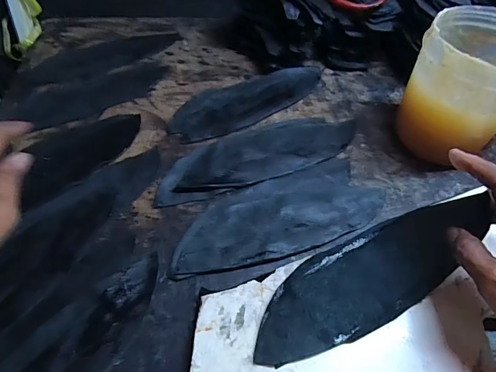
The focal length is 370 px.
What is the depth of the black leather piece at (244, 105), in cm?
47.6
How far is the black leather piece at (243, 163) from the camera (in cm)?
41.1
